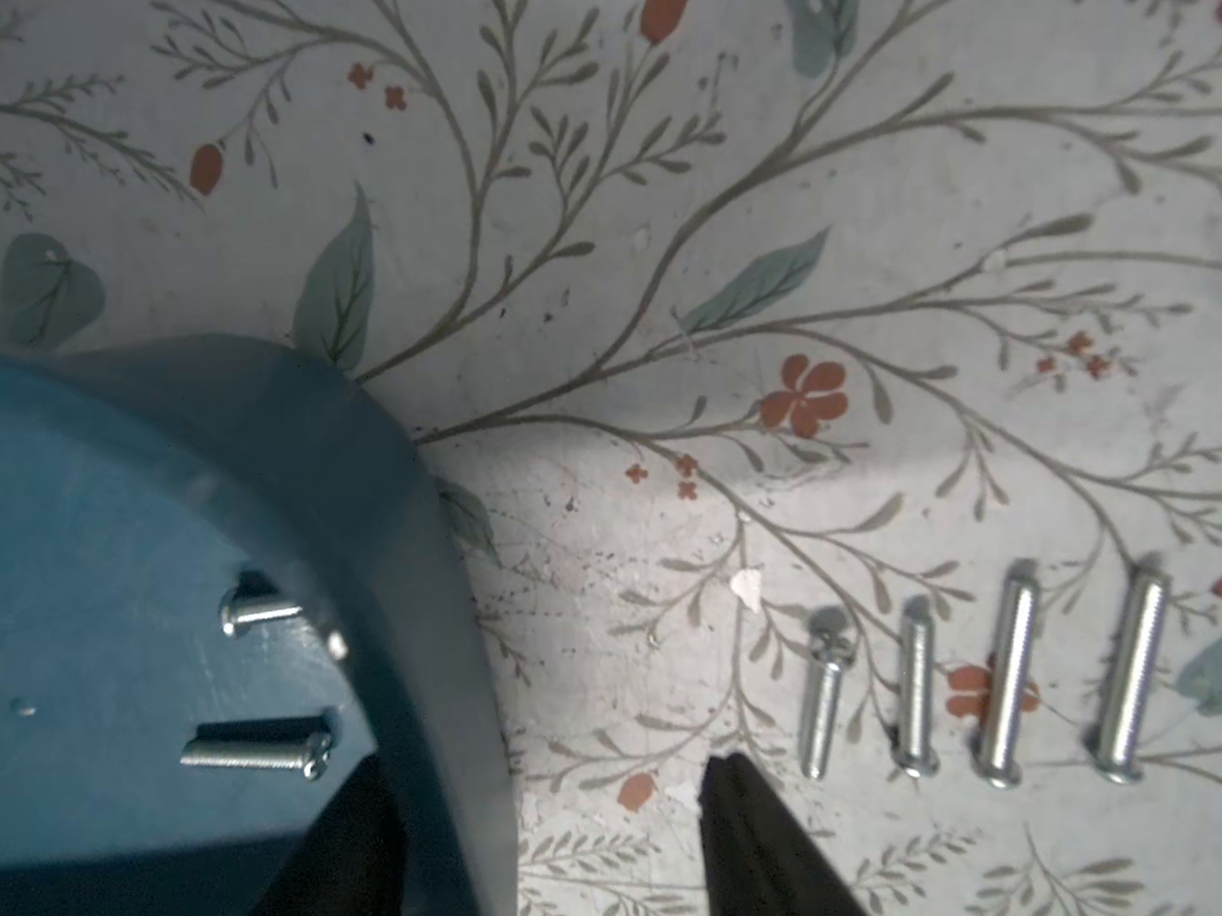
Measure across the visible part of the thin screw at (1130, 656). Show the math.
True size ≈ 4.4 cm
Opposite edges: (1112, 780), (1145, 563)
Size in pixels = √((1145 − 1112)² + (780 − 563)²) = 219 px
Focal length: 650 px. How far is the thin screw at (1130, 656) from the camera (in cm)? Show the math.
Distance = focal length × true size / size in pixels = 650 × 4.4 / 219 = 13.1 cm
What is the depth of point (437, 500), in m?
0.133
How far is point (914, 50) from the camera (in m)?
0.110
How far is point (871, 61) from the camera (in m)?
0.111
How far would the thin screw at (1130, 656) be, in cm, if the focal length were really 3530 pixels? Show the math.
Distance = focal length × true size / size in pixels = 3530 × 4.4 / 219 = 70.9 cm
